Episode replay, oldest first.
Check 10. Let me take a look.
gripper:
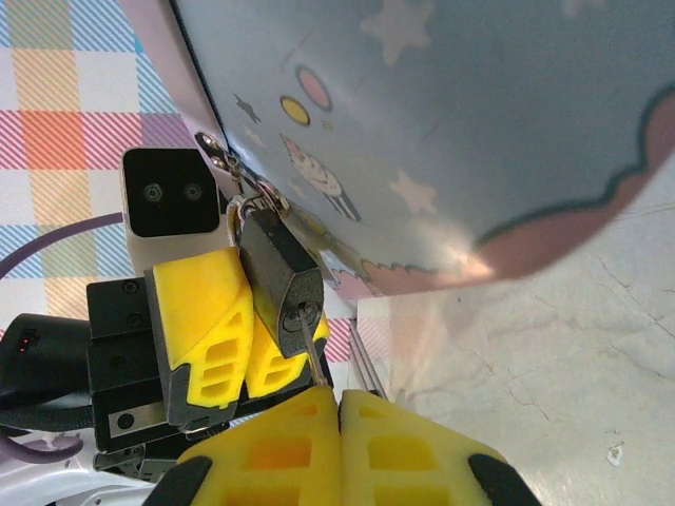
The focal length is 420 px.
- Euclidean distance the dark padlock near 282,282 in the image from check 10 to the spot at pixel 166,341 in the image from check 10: 0.047 meters.
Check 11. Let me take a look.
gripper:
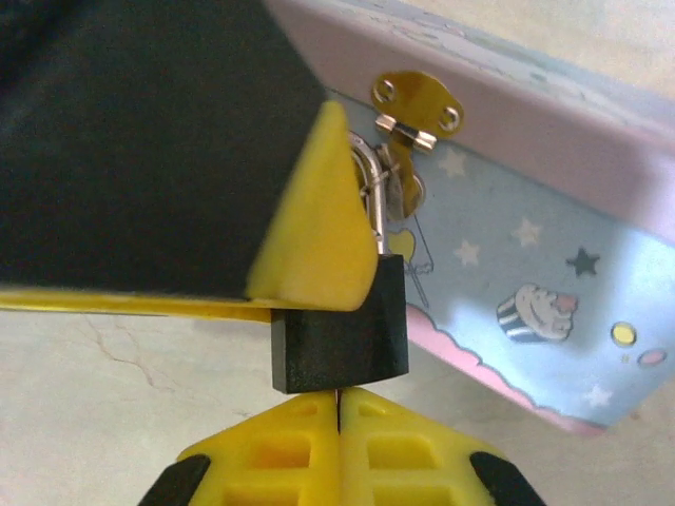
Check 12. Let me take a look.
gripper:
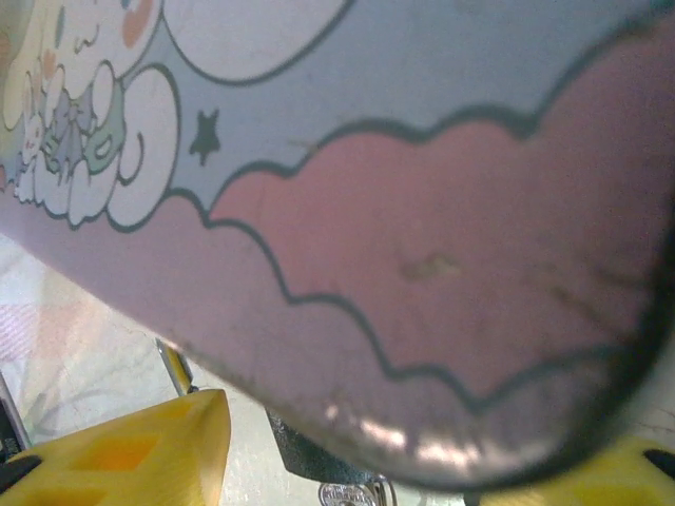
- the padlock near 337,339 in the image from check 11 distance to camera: 0.086 meters.
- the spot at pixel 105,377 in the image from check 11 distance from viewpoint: 0.160 meters.
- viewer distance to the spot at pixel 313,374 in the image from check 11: 0.084 meters.
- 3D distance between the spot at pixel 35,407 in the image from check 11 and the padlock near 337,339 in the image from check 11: 0.136 meters.
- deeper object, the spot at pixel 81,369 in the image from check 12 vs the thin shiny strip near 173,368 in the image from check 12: The spot at pixel 81,369 in the image from check 12.
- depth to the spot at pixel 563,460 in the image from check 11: 0.154 meters.
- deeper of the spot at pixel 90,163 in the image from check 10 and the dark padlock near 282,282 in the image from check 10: The spot at pixel 90,163 in the image from check 10.
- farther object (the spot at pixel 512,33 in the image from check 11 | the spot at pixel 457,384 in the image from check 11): The spot at pixel 512,33 in the image from check 11.
